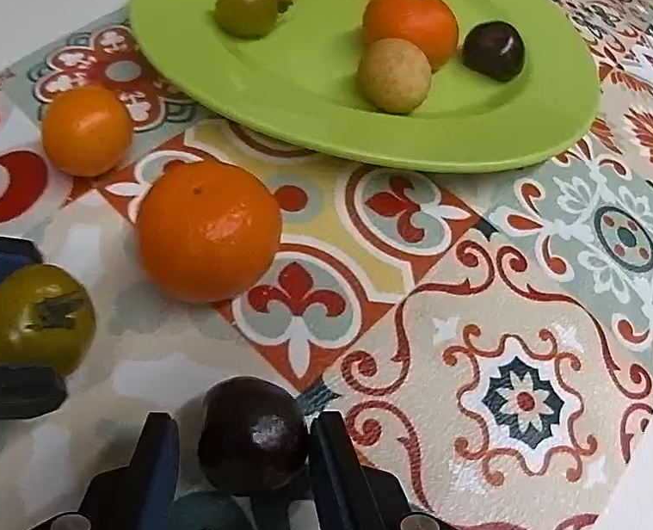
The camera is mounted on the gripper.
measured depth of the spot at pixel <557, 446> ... 5.6 in
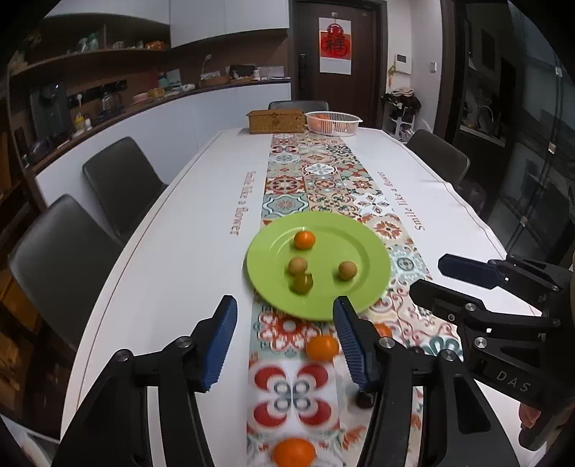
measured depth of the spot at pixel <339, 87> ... 72.3 in
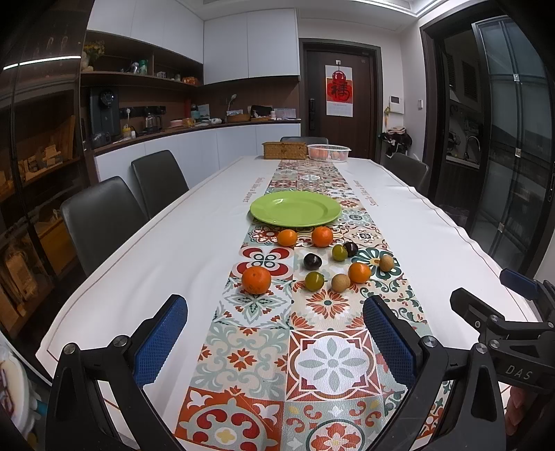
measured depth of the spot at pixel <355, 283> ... 11.9 in
